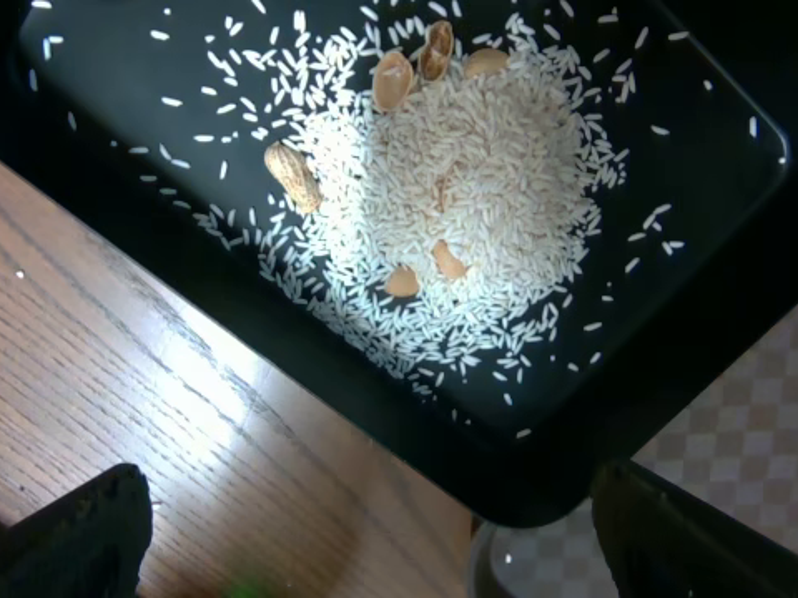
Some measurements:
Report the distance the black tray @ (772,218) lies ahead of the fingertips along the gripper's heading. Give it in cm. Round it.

Approximately 12 cm.

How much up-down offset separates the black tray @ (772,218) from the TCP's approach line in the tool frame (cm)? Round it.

1 cm up.

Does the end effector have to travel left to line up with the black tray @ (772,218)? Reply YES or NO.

NO.

